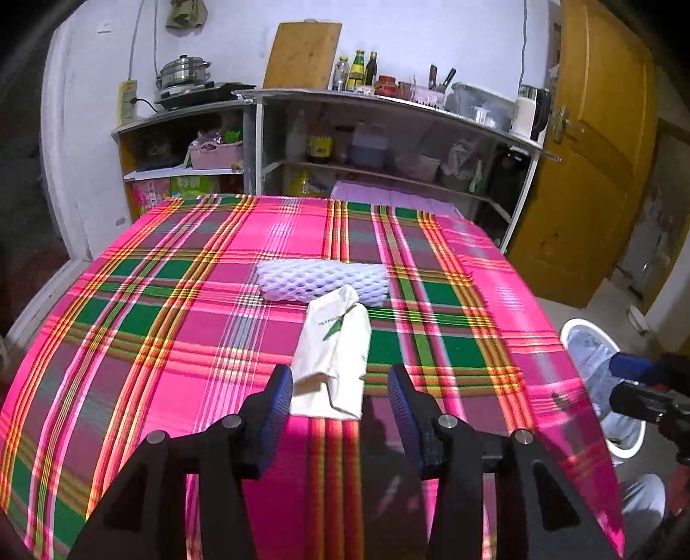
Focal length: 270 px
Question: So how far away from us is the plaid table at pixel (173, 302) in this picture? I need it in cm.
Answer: 21.0 cm

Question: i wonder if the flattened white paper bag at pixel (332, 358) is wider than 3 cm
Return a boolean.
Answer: true

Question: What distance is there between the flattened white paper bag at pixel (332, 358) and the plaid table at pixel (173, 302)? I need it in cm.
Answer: 16.1 cm

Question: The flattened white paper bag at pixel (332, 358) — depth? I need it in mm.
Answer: 164 mm

